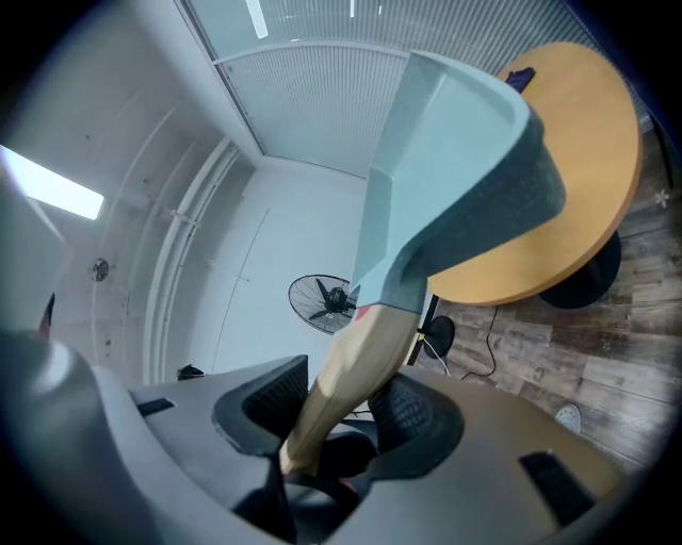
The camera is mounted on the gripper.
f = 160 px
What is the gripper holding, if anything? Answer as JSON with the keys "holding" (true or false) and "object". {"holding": true, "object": "a pale blue-green scoop with a wooden handle"}
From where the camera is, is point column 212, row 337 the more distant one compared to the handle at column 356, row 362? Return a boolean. True
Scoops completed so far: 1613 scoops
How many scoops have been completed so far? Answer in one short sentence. So far, 1613 scoops have been completed.
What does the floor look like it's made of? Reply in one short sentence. The floor looks like it's made of wood or wood-effect planks.
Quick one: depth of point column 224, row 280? 1.55 metres.
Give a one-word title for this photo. Workspace
